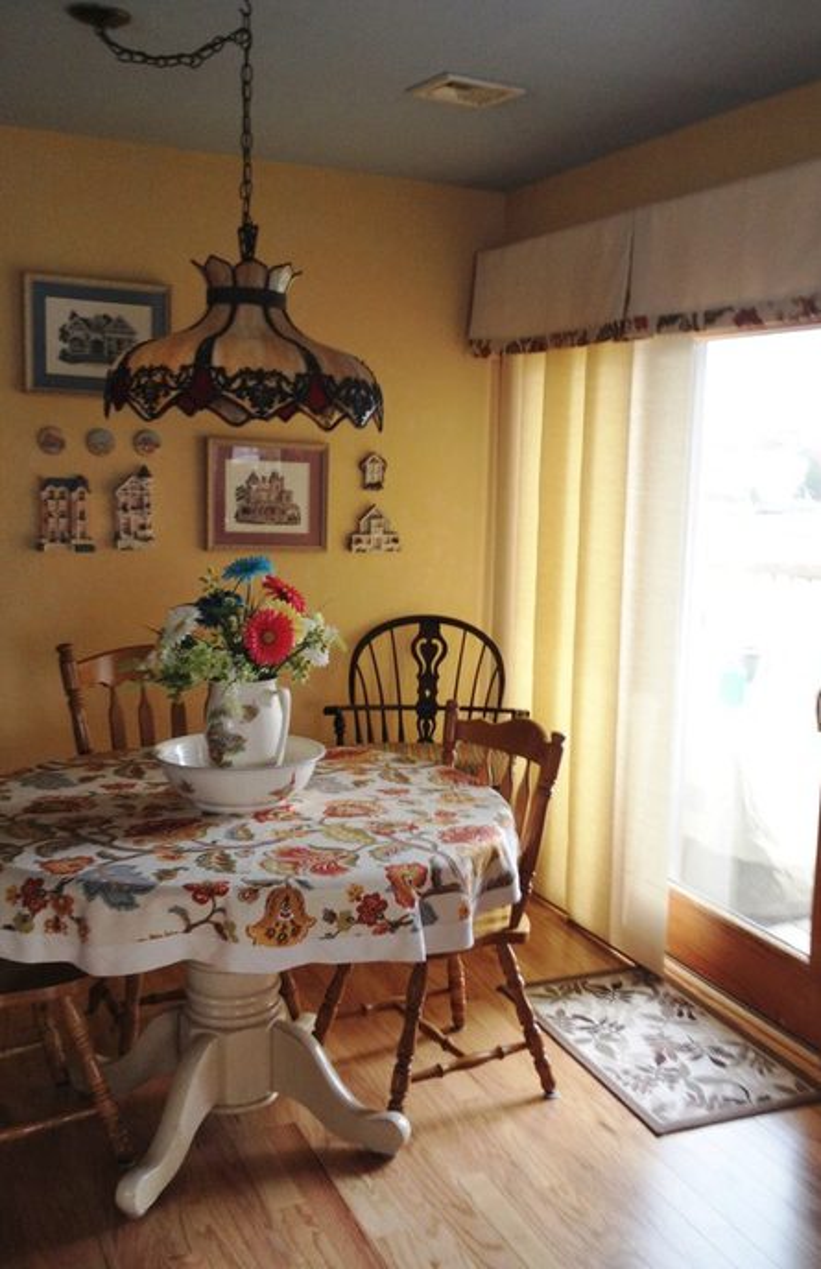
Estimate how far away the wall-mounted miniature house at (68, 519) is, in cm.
362.3
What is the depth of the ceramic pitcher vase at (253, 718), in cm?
241.4
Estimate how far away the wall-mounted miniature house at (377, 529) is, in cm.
409.8
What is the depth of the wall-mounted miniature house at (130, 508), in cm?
371.9
